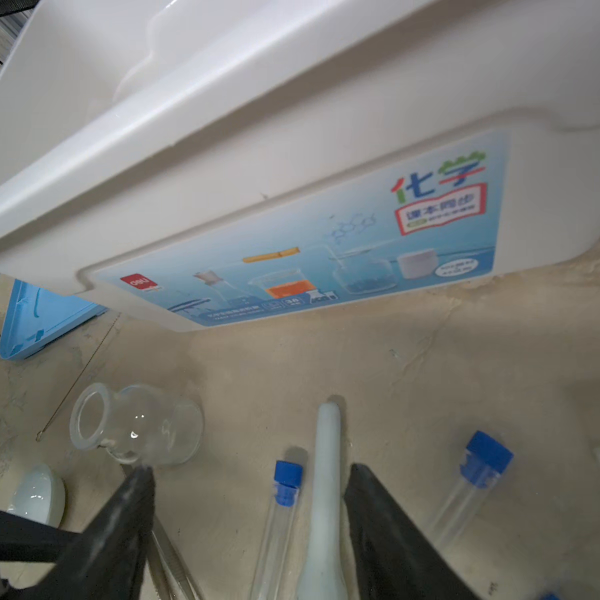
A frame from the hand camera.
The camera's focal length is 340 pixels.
> Pulling the small white bowl at [39, 499] toward the side edge of the photo it's farthest from: right or left?
Options: left | right
right
> Swiping the pestle away from the gripper: right or left, from the camera's view?
Options: left | right
right
> Someone directly in front of the camera, looking back at it, wants to face the small white bowl at [39, 499]. Should they turn left or right?
Options: right | left
right
